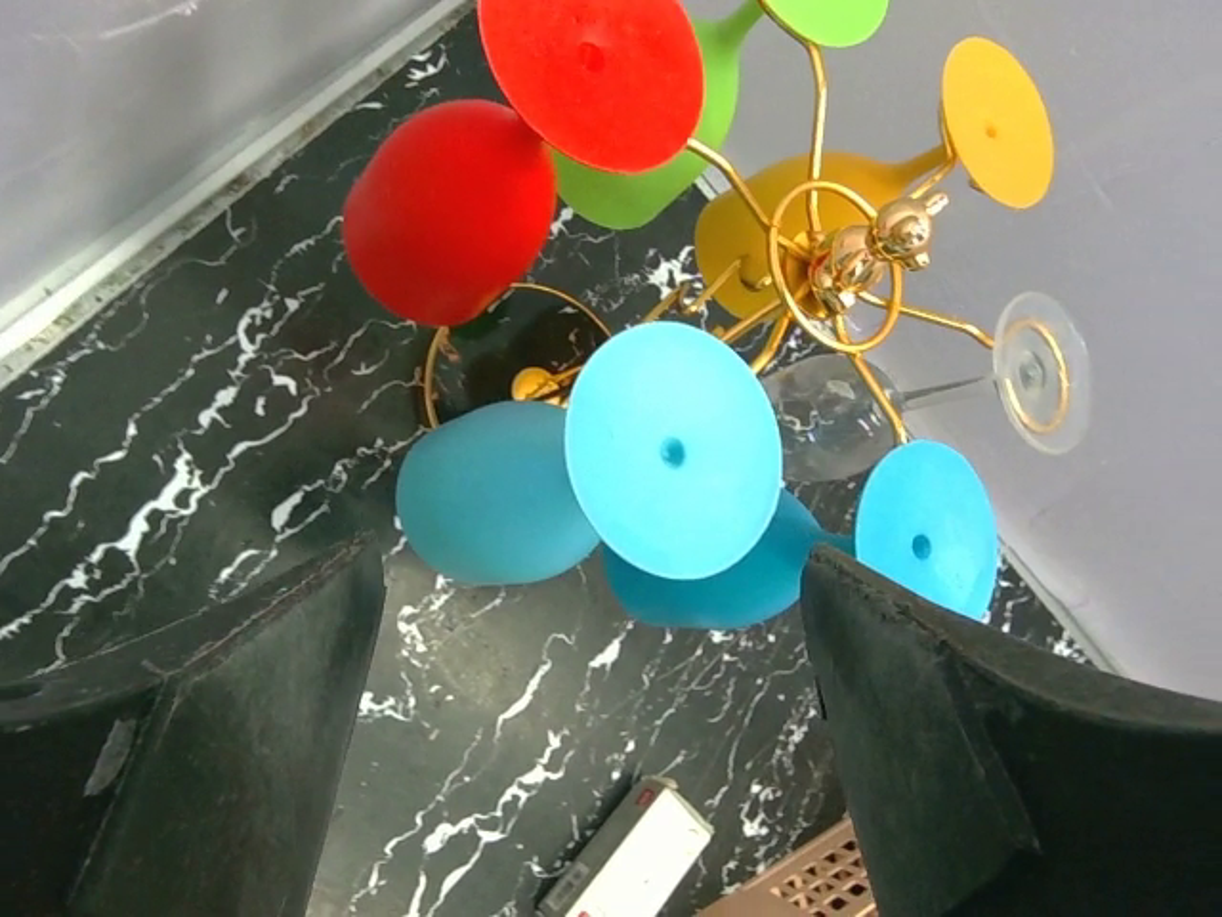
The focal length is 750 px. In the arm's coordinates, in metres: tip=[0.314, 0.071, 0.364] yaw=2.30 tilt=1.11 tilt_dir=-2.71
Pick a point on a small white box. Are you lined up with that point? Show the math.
Small white box: at (638, 858)
Where the gripper would land if it went straight down: (306, 575)
Offset right in the picture ≈ 0.213 m
Offset up in the picture ≈ -0.185 m
Picture right, in the arm's axes = (cos(yaw), sin(yaw)) = (cos(2.30), sin(2.30)) = (-0.666, 0.746)
Picture up, in the arm's axes = (-sin(yaw), cos(yaw)) = (-0.746, -0.666)
Move = offset right * picture right + offset up * picture up = 0.213 * (-0.666, 0.746) + (-0.185) * (-0.746, -0.666) = (-0.004, 0.282) m
New position = tip + move = (0.314, 0.071) + (-0.004, 0.282) = (0.310, 0.353) m
Length of the move = sqrt((-0.004)^2 + 0.282^2) = 0.282 m
Lined up (within 0.02 m)? 0.282 >= 0.02, so no
